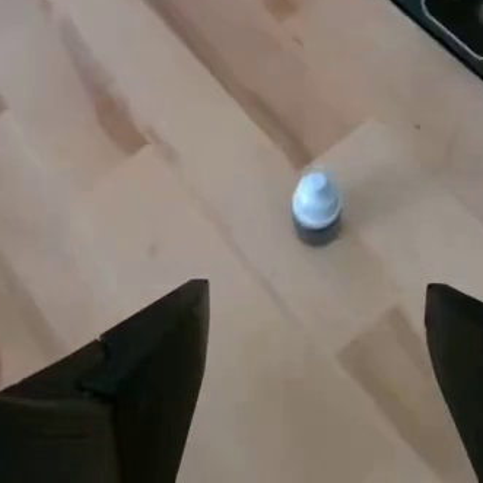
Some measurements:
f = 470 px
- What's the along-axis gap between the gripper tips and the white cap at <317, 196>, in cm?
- 5.7 cm in the pointing direction.
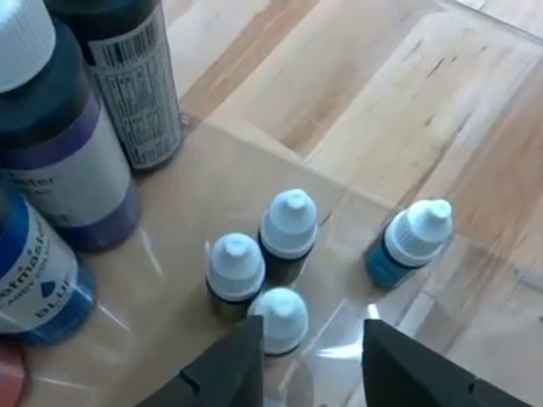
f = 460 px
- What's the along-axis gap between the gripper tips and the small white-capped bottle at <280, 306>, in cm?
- 2.0 cm in the pointing direction.
